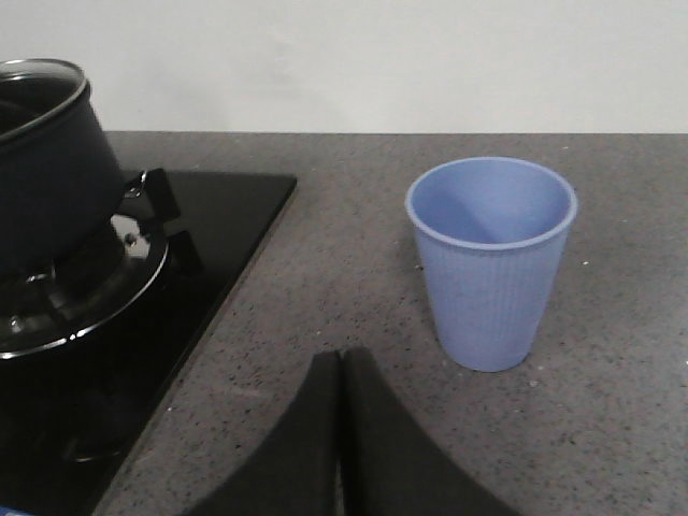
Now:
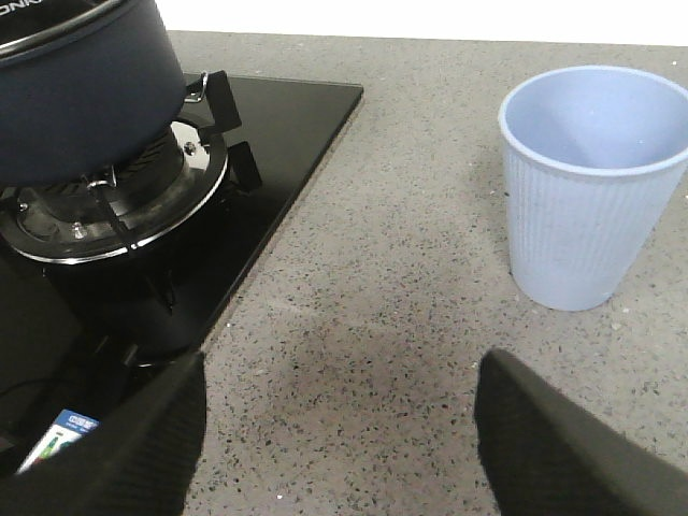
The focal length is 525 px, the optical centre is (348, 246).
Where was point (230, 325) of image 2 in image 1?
[171, 409]
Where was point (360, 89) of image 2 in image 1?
[294, 179]
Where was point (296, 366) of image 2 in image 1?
[238, 444]
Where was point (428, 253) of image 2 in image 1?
[362, 325]
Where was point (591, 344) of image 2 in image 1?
[512, 401]
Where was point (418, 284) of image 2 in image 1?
hidden
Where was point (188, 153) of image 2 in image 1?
[128, 243]
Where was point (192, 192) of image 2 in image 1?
[133, 281]
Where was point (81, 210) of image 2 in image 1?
[19, 304]
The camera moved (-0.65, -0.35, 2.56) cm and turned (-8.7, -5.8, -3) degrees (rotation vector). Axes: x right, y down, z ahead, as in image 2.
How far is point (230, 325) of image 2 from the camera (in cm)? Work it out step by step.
Same point in image 1: (171, 409)
Lens distortion: small
With the camera's turn undone = (171, 409) rotated by (8.7, 5.8, 3) degrees = (227, 314)
Shift in y = 314 − 325 = -11 px
Pixels from centre = 314 − 246 = 68 px
Depth = (focal length × move down − pixels from centre × move ahead) ÷ shift = (525 × (-0.35) − 68 × 2.56) ÷ (-11) = (-183.75 − 174.08) ÷ (-11) = -357.83 ÷ (-11) = 32.5 cm
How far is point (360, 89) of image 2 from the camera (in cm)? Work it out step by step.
Same point in image 1: (294, 179)
Lens distortion: small
With the camera's turn undone = (294, 179) rotated by (8.7, 5.8, 3) degrees = (352, 95)
Shift in x = 352 − 360 = -8 px, too small to triangulate
Depth by eye ≈ 47.1 cm
